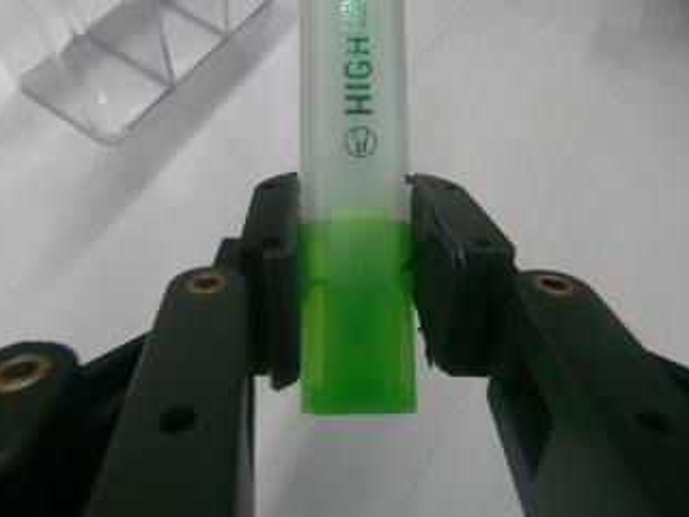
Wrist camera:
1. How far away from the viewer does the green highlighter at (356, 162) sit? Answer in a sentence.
The green highlighter at (356, 162) has a depth from the camera of 9.4 cm.
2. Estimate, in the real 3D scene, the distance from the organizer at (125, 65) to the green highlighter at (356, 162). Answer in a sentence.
The 3D distance between the organizer at (125, 65) and the green highlighter at (356, 162) comes to 14.2 cm.
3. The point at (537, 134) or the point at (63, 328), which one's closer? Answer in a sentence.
Of the point at (63, 328) and the point at (537, 134), nearest the camera position is the point at (63, 328).
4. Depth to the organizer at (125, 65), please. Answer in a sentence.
In this image, the depth of the organizer at (125, 65) is roughly 18.5 cm.
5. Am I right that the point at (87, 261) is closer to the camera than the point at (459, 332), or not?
no
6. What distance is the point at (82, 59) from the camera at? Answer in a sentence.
The point at (82, 59) has a depth from the camera of 16.5 cm.
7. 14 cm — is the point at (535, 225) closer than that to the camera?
no
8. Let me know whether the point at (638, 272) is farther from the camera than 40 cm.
no
